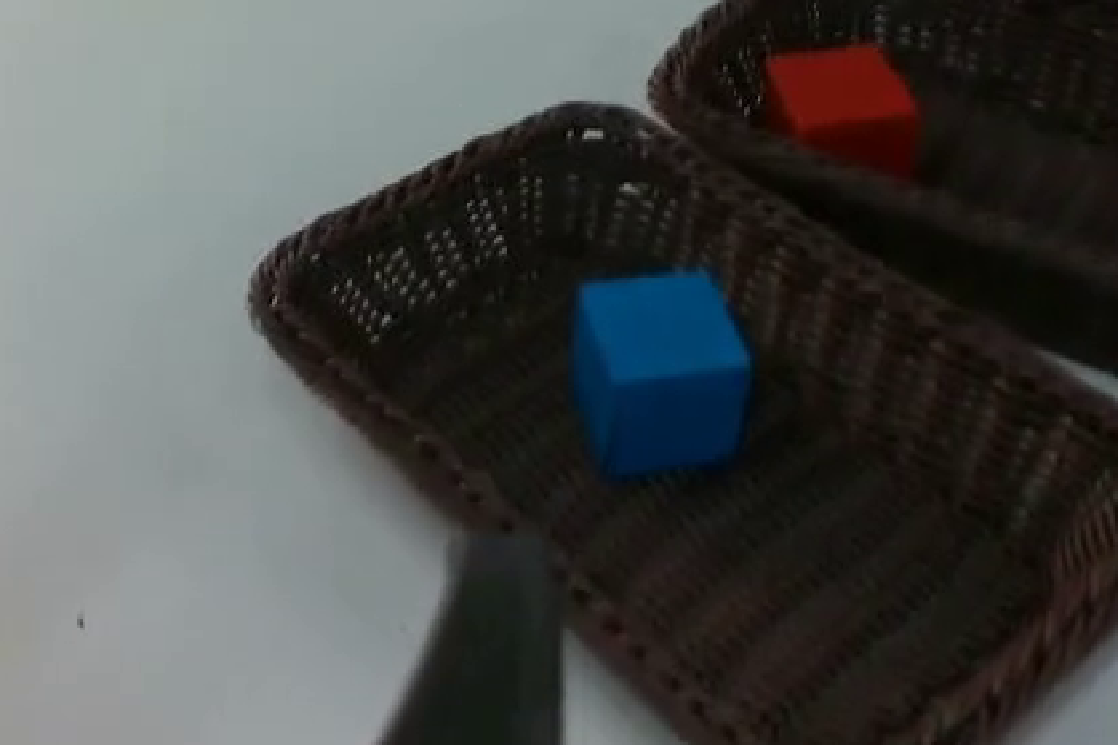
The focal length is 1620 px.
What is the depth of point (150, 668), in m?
0.537
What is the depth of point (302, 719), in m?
0.521
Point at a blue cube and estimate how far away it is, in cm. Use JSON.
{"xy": [660, 369], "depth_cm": 54.6}
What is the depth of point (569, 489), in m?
0.573
